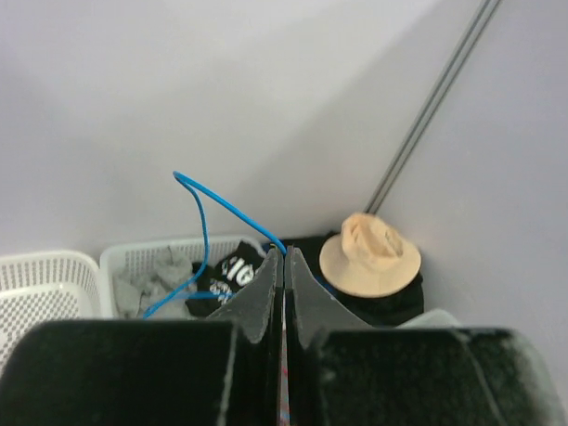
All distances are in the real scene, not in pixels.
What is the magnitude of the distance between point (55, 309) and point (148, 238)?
0.222 metres

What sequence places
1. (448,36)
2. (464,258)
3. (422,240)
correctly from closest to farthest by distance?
(448,36), (464,258), (422,240)

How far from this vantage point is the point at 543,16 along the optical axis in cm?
69.9

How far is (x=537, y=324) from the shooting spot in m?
0.750

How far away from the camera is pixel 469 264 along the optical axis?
872mm

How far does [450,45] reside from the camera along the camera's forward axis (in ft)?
2.690

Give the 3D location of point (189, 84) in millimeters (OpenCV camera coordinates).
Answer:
(-161, -219, 622)

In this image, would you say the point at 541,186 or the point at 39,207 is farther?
the point at 541,186

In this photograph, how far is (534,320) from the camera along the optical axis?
0.754 metres

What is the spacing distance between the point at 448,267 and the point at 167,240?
2.274 ft

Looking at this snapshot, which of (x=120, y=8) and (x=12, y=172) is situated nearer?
(x=120, y=8)

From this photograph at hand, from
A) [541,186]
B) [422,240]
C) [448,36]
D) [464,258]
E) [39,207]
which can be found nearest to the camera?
[39,207]

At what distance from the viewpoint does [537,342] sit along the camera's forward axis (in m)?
0.752

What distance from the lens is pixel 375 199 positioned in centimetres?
109.2

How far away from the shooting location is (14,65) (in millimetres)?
496

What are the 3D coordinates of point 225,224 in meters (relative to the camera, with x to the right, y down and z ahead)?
(-0.141, 0.027, 0.886)

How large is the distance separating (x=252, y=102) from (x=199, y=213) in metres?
0.281

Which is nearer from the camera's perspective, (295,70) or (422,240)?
(295,70)

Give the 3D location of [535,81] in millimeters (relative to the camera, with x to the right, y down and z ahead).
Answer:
(509, -267, 719)

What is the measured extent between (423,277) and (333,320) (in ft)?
3.264

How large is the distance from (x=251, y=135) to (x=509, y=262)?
24.68 inches

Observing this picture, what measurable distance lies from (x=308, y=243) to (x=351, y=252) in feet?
0.561

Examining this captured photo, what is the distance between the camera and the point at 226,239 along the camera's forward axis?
2.855ft
